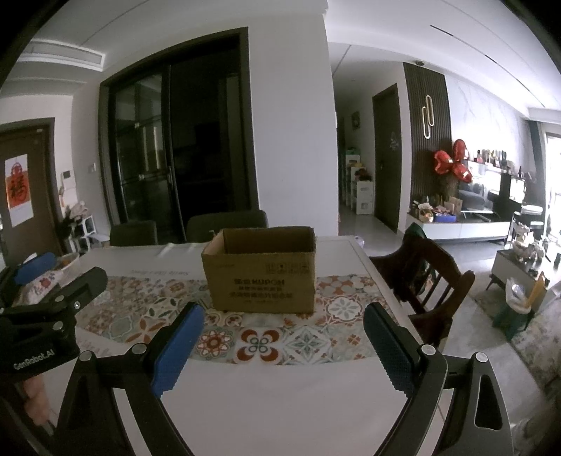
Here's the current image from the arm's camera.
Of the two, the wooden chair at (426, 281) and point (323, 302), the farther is the wooden chair at (426, 281).
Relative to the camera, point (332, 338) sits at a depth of 37.9 cm.
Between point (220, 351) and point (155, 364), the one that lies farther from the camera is point (220, 351).
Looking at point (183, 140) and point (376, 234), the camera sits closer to point (183, 140).
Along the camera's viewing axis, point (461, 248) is 203.9 cm out.
